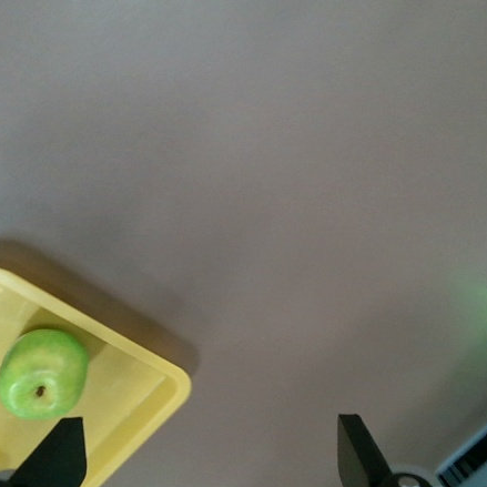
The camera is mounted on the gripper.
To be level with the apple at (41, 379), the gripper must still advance 21 centimeters.
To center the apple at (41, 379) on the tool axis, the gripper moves 16 centimeters left and 6 centimeters down.
